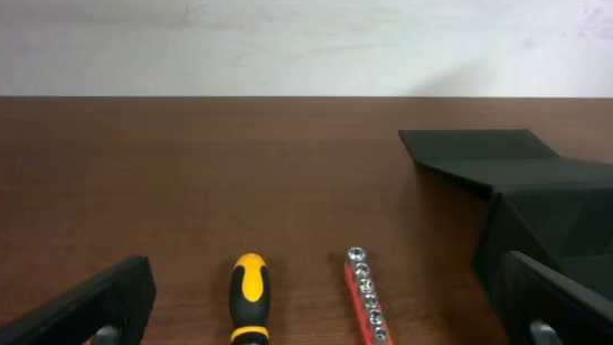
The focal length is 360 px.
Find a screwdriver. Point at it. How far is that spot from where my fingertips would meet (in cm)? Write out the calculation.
Where the fingertips would meet: at (324, 273), depth ≈ 9.5 cm
Screwdriver: at (251, 279), depth ≈ 25.9 cm
Ahead = object depth - fingertip depth = 25.9 - 9.5 = 16.4 cm
Right of the fingertips ≈ -5.4 cm
Down from the fingertips ≈ 6.3 cm
Straight-line distance = sqrt(ahead^2 + right^2 + down^2) = sqrt(16.4^2 + (-5.4)^2 + 6.3^2) = 18.4 cm
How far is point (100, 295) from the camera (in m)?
0.073
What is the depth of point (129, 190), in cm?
38.4
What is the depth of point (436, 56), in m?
0.610
